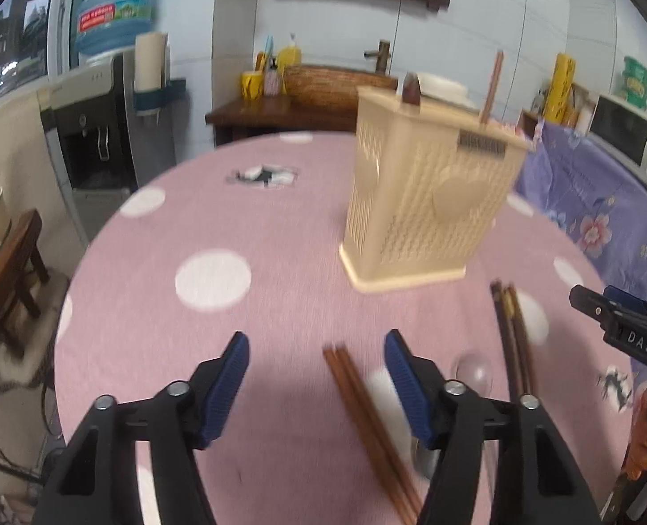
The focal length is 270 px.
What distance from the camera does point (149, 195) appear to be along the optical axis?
12.62 inches

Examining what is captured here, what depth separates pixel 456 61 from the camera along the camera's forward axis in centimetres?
83.9

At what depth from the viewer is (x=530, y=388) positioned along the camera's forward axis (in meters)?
0.167

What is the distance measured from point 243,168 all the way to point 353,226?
24.9 cm

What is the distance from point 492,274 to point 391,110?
23.3 centimetres

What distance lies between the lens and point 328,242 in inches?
11.04

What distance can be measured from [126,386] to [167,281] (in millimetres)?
104

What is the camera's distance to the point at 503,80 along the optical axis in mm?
840

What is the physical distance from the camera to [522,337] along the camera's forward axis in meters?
0.205

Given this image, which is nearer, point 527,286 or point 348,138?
point 527,286

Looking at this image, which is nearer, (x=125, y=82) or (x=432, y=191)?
(x=432, y=191)

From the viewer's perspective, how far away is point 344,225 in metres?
0.306

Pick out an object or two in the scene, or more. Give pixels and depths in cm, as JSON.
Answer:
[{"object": "pink polka-dot tablecloth", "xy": [210, 234], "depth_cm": 27.2}, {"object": "cream perforated plastic utensil caddy", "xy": [423, 207], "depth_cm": 18.2}]

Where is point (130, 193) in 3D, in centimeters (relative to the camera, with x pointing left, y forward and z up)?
(57.1, 64.2, 20.8)

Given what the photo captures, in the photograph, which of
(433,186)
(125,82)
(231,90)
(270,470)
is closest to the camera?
(270,470)

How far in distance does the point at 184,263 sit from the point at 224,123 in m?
0.646

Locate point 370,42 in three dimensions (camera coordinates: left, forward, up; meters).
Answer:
(-0.200, 0.843, 0.908)

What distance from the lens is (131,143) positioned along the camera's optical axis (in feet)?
1.873
